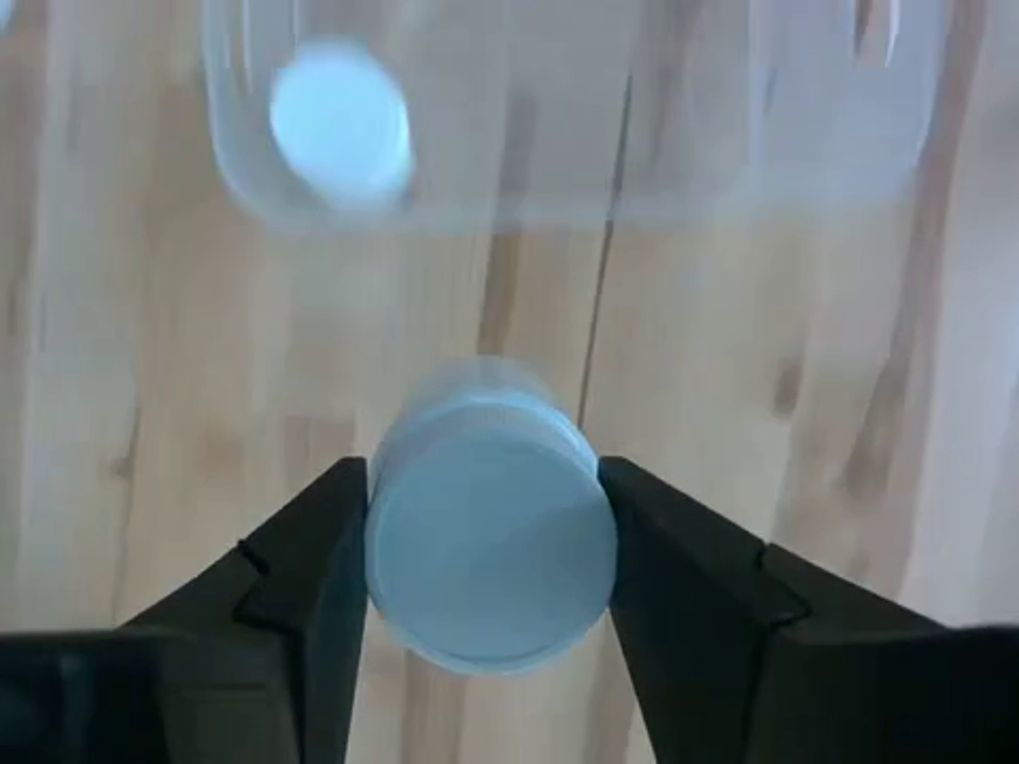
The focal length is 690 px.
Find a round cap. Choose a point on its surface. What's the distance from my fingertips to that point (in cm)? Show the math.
Where the fingertips would meet: at (496, 500), depth ≈ 10.9 cm
Round cap: at (338, 107), depth ≈ 19.1 cm
Forward = object depth - fingertip depth = 19.1 - 10.9 = 8.2 cm
Right of the fingertips ≈ -3.6 cm
Down from the fingertips ≈ -9.5 cm
Distance = √(forward² + right² + down²) = √(8.2² + (-3.6)² + (-9.5)²) = 13.1 cm
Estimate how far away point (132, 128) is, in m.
0.265
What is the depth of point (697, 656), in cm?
7.5
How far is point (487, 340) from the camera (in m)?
0.276
